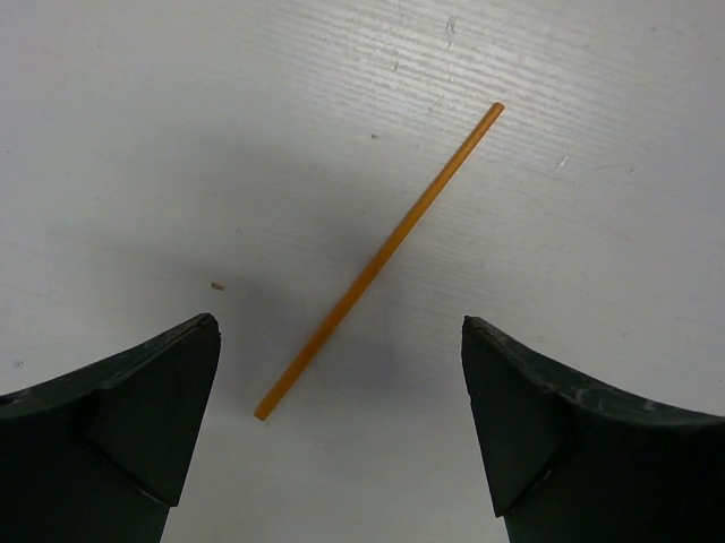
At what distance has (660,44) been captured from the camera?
17.4cm

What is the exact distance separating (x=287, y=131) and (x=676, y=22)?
0.525 feet

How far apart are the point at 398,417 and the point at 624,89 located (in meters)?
0.181

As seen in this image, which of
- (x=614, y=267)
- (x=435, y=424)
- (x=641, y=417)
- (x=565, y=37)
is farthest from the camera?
(x=435, y=424)

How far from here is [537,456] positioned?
0.280ft

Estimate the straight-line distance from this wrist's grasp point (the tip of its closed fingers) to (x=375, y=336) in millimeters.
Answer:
71

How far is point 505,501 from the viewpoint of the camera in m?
0.104

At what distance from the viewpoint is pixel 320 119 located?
0.189m

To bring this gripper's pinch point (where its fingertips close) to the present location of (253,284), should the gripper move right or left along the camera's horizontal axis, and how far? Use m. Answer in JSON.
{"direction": "left", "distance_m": 0.043}

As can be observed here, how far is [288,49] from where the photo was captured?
18.2 centimetres

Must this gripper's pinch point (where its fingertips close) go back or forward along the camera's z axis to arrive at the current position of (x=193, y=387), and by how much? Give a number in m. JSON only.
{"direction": "back", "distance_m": 0.023}

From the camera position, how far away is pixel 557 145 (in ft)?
0.613

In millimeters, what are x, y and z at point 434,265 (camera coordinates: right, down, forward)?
(37, -5, 205)

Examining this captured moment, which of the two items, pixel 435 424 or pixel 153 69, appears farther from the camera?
pixel 435 424

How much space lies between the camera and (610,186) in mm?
191

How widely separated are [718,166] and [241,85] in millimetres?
205

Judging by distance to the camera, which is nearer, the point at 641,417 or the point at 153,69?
the point at 641,417

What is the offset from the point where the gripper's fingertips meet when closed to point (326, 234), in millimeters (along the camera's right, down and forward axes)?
(-7, -36, 54)

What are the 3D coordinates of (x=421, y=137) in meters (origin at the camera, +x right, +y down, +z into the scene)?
(0.029, -0.059, 0.189)

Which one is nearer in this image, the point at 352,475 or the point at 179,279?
the point at 179,279

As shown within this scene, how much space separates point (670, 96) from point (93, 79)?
24.1 cm

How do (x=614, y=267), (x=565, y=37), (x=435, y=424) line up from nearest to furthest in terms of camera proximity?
(x=565, y=37)
(x=614, y=267)
(x=435, y=424)

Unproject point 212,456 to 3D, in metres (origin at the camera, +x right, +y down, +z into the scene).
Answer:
(-0.078, 0.100, 0.244)

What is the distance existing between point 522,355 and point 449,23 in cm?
13.9

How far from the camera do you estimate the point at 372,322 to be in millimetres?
215

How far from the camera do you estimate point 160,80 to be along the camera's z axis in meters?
0.188

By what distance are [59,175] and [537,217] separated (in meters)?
0.218
